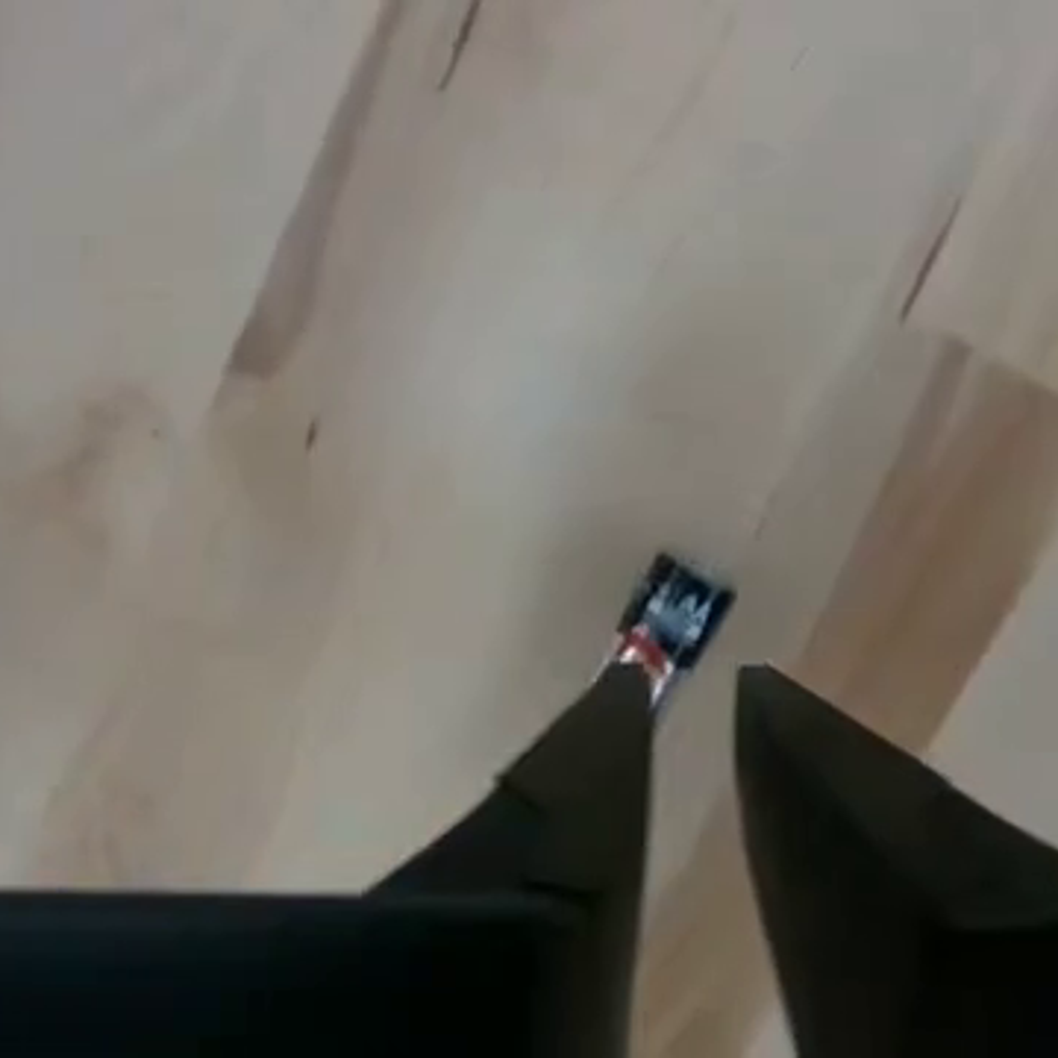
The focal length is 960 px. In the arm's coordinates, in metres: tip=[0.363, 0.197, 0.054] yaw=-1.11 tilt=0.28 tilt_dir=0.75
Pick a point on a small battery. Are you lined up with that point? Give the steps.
Small battery: at (665, 615)
Going straight down, the gripper lands at: (693, 638)
Offset right in the picture ~ -0.005 m
Offset up in the picture ~ 0.004 m
Picture right, in the arm's axes = (cos(yaw), sin(yaw)) = (cos(-1.11), sin(-1.11)) = (0.445, -0.896)
Picture up, in the arm's axes = (-sin(yaw), cos(yaw)) = (0.896, 0.445)
Move = offset right * picture right + offset up * picture up = -0.005 * (0.445, -0.896) + 0.004 * (0.896, 0.445) = (0.001, 0.006) m
New position = tip + move = (0.363, 0.197) + (0.001, 0.006) = (0.364, 0.203) m
Length of the move = sqrt(0.001**2 + 0.006**2) = 0.006 m
Lined up (within 0.02 m)? 0.006 < 0.02, so yes
